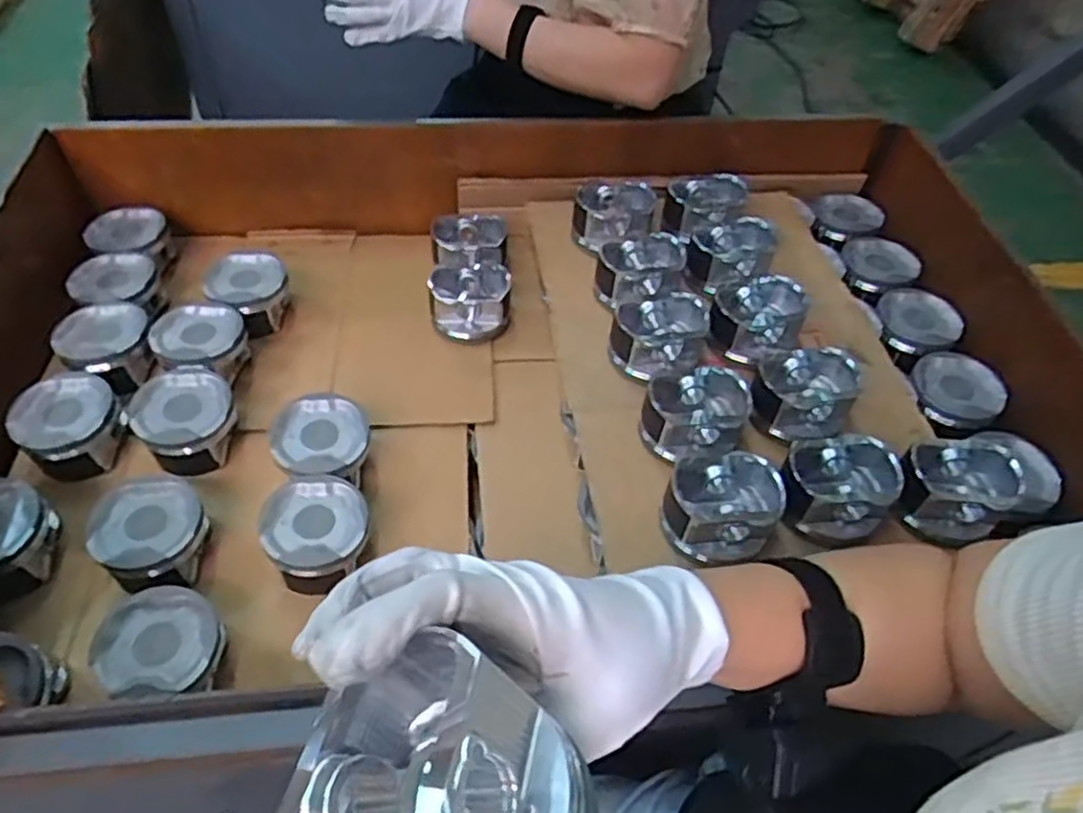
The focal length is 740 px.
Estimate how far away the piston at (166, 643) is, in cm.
58.0
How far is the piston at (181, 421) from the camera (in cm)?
72.2
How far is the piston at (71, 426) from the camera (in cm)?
71.3
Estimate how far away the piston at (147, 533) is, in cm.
64.3
